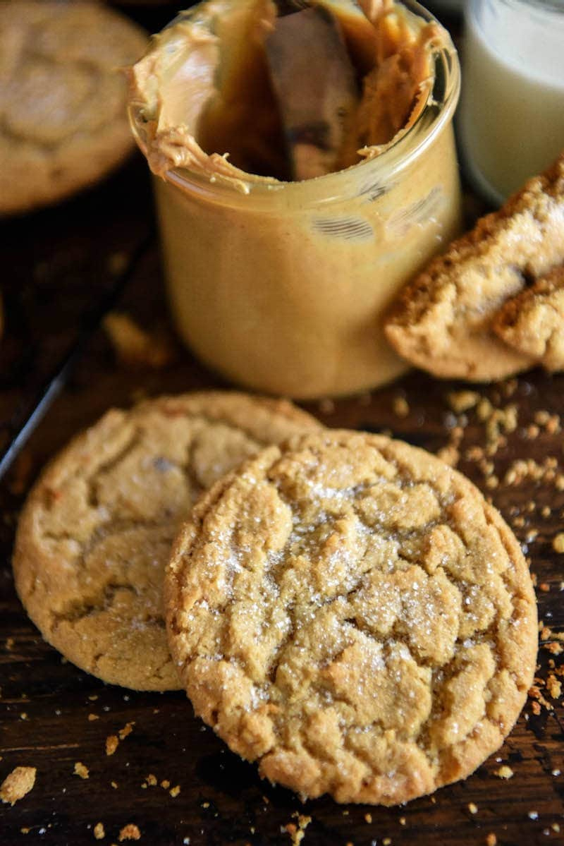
### Of the two, the surface at [164, 343] and the surface at [134, 705], which one is farther back? Answer in a sentence.
The surface at [164, 343] is further away.

### Give me the range from the camera to the peanut butter cookie at [352, 619]. Round it. Tell me briefly.
About 0.28m from the camera.

### How far into the scene is the surface at [539, 132], counting from the camera? Round it. Tell me briefly.
0.32m from the camera.

### Can you measure the surface at [164, 343] to the peanut butter cookie at [352, 619]? Round it. Tell me briefly.
Close to 0.11m.

### I want to know how far the surface at [431, 698] is from the camera. Round it. Tell me briefly.
0.27m.

